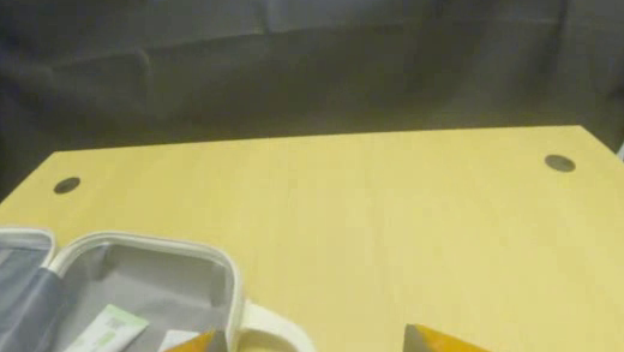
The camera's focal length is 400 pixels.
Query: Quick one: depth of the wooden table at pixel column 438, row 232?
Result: Somewhere near 0.455 m.
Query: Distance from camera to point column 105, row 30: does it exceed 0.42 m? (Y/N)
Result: Y
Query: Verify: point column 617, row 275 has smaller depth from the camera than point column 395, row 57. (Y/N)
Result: Y
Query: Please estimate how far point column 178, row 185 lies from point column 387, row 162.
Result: Around 0.327 m, point to point.
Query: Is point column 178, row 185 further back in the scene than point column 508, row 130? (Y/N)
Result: N
